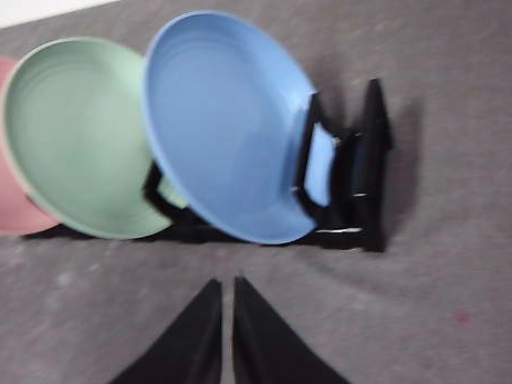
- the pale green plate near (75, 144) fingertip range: 38 cm
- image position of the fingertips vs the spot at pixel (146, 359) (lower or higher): higher
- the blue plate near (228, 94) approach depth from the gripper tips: 32 cm
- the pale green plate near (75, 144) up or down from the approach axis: down
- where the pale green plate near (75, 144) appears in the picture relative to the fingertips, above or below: above
